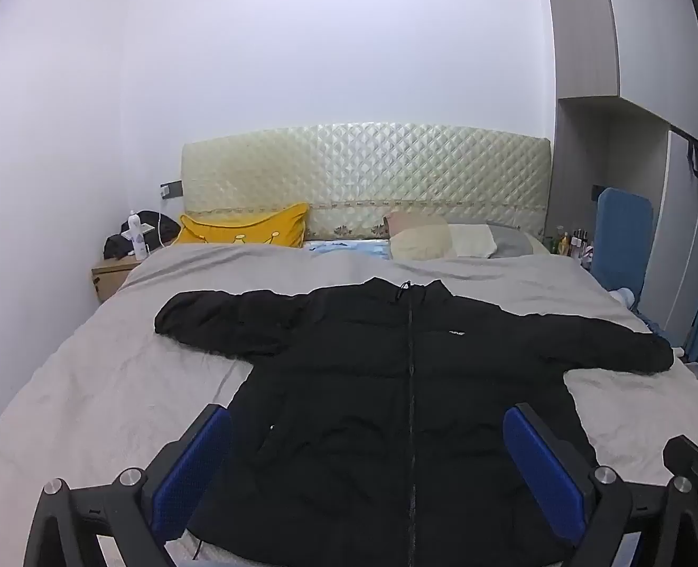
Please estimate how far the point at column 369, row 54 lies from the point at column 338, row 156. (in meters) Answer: 0.532 meters
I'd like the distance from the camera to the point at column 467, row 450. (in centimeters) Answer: 38.8 centimeters
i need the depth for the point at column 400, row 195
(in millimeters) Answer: 1392 millimeters
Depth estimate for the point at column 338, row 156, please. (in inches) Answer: 53.4 inches
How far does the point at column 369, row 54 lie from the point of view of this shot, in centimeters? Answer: 122.4 centimeters
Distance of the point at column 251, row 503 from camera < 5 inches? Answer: no
